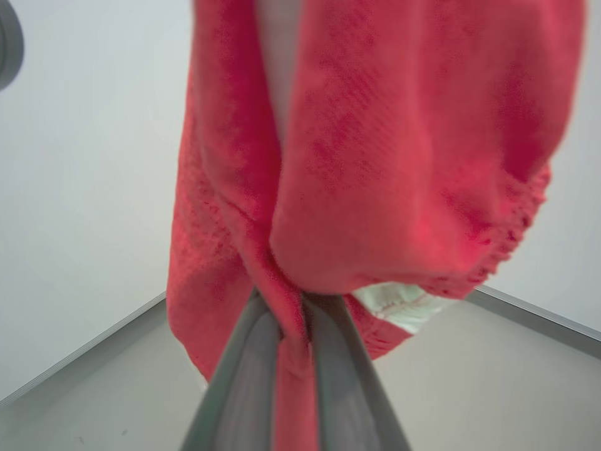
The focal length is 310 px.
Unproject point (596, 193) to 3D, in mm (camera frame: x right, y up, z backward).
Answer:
(435, 48, -461)

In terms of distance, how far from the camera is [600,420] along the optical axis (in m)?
0.493

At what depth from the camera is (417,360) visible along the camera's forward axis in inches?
23.82

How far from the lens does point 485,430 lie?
494 mm

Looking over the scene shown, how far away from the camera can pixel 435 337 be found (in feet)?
2.121

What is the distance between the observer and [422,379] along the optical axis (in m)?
0.572

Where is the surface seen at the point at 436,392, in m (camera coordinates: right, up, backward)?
(0.239, -0.293, -0.550)

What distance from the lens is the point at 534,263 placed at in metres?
0.560

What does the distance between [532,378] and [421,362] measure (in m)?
0.190

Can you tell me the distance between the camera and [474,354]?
0.609 metres

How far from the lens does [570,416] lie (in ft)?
1.650

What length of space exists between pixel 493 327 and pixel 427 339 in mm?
146

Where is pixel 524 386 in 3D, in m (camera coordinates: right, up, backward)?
(0.394, -0.284, -0.550)

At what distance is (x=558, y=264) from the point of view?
0.537m
